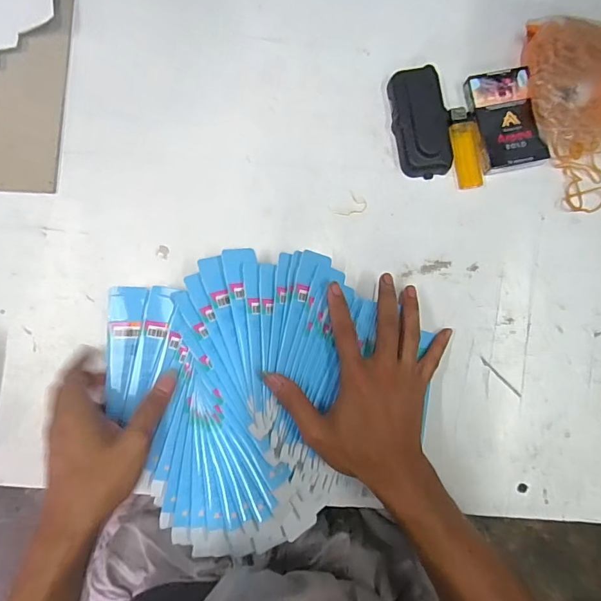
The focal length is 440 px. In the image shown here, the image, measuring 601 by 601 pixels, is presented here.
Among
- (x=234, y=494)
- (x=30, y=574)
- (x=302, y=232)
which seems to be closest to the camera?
(x=30, y=574)

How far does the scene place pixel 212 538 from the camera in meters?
0.386

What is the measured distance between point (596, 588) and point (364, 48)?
51.99 inches

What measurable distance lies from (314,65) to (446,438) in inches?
15.48

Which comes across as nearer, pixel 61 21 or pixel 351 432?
pixel 351 432

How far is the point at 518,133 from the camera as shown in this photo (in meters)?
0.416

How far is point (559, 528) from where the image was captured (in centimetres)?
104.1

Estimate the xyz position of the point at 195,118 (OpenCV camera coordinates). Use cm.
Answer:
(-10.7, -18.8, 44.5)

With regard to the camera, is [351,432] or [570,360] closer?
[351,432]

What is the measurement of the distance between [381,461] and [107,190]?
0.362 metres

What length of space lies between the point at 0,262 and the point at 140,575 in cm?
32.8

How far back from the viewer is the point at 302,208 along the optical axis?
0.434m

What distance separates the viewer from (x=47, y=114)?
43.9cm

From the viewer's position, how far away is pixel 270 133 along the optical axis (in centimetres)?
44.0

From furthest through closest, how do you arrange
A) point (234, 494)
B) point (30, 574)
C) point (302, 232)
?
1. point (302, 232)
2. point (234, 494)
3. point (30, 574)

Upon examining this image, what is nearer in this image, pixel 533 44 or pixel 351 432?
pixel 351 432

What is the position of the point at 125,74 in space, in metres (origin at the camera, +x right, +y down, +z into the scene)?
(-0.180, -0.232, 0.444)

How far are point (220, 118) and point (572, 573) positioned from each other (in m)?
1.278

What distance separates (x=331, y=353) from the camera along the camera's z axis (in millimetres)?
389

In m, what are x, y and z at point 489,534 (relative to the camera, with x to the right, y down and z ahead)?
(0.420, 0.518, 0.973)

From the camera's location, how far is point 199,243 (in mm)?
434

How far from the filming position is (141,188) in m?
0.439

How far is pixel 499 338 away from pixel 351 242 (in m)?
0.172
